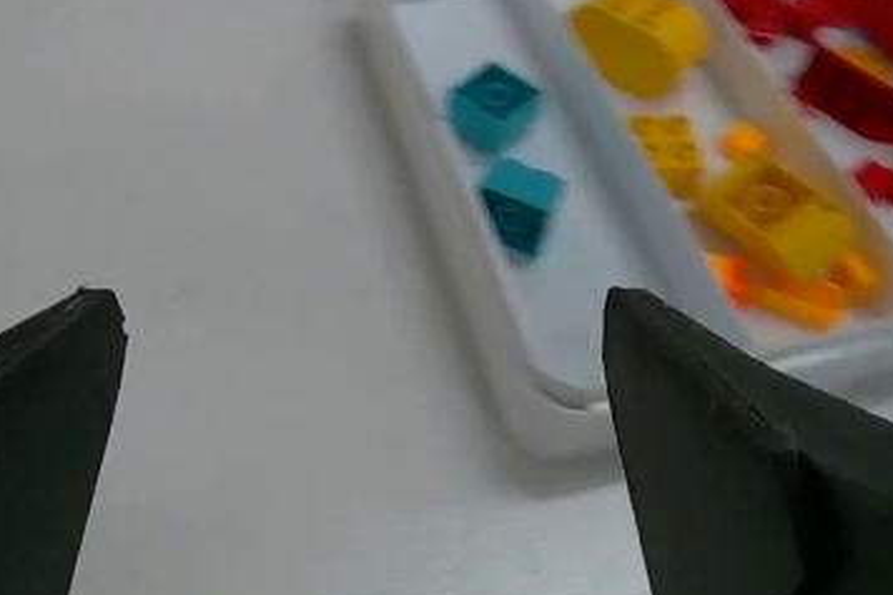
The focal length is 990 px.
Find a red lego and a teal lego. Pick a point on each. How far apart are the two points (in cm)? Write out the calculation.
Red lego: pixel (834, 86), depth ≈ 46.2 cm
Teal lego: pixel (495, 106), depth ≈ 43.7 cm
Offset in the image plane ≈ 16.4 cm
Depth offset = 46.2 - 43.7 = 2.5 cm
Total distance = √(offset in the image plane² + depth offset²) = √(16.4² + 2.5²) = 16.6 cm
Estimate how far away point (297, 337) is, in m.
0.39
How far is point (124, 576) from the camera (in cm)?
32.8
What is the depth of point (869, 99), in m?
0.45
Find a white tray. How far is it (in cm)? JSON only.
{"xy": [467, 1], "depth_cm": 51.7}
